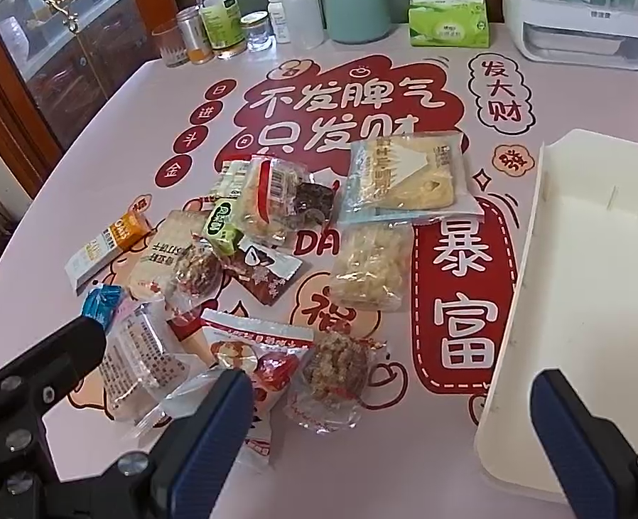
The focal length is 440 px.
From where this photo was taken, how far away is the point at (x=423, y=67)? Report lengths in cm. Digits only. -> 60
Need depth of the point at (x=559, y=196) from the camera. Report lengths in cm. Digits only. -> 39
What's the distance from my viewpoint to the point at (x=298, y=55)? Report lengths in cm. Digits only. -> 70
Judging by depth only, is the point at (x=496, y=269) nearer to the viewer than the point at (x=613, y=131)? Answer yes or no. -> Yes.
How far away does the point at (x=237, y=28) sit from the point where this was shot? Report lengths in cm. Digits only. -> 72
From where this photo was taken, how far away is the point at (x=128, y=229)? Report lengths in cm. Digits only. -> 48
